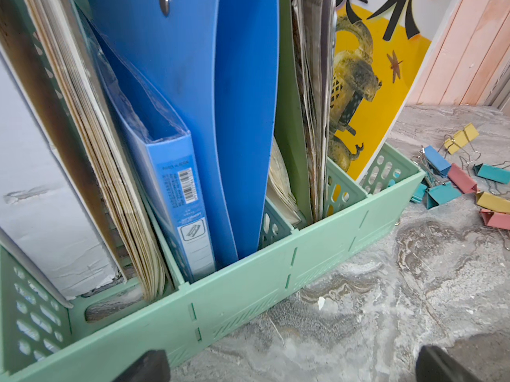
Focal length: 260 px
Prompt: If pixels are streamed from the bottom row upward, does the blue folder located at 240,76 arrive after the pink binder clip located at 460,178?
(a) yes (b) no
Response: a

Prompt: If I draw an arrow from the pink binder clip located at 460,178 to the gripper, does it point left or right?
(a) left (b) right
Response: a

Prompt: If this photo were printed on thin paper and viewed from the printed side, on which side would the green organizer located at 61,356 be: right or left?
(a) right (b) left
Response: b

Prompt: Plotting raw top-origin pixel (x, y) centers on a standard y-up chart, which point sits nearer the chart's bottom, the blue folder or the yellow clip located at 488,201?
(a) the yellow clip (b) the blue folder
Response: b

Prompt: In a mirrored, selfie-style preview of this shot, which way from the blue folder is the pink binder clip located at 460,178: left or right?
(a) left (b) right
Response: a

Prompt: In a depth visualization where nearer surfaces are drawn brighter, which would appear darker, the yellow clip located at 488,201 or the blue folder?
(a) the yellow clip (b) the blue folder
Response: a

